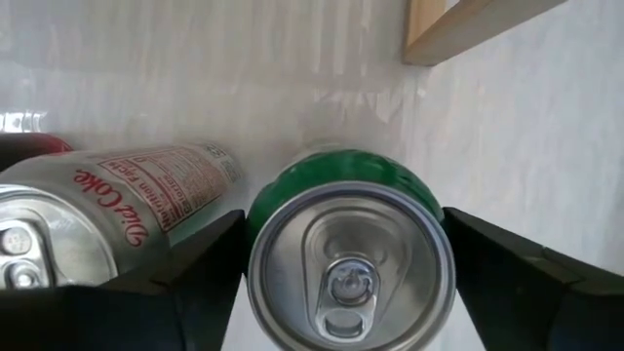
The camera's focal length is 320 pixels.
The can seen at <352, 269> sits 28 mm from the gripper's fingertips.
